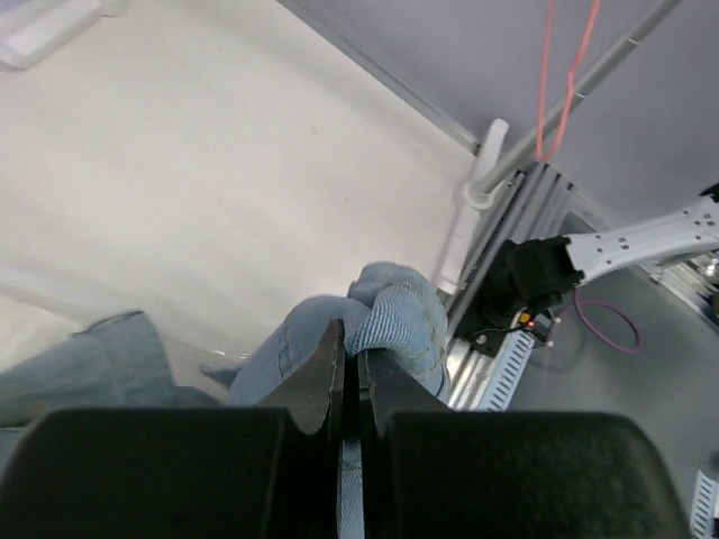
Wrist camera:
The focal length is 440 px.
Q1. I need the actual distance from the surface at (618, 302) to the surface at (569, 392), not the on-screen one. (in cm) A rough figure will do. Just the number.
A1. 21

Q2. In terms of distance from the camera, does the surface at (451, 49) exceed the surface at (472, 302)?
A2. Yes.

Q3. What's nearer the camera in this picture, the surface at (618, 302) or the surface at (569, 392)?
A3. surface at (569, 392)

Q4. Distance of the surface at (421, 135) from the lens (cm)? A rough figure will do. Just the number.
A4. 75

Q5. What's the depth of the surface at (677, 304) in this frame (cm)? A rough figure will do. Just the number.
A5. 81

